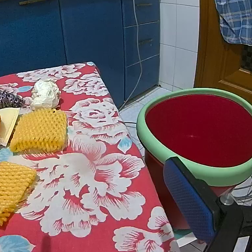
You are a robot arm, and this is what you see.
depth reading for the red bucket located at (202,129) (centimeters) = 47.3
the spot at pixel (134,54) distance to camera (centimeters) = 117.3
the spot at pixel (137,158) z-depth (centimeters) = 25.6
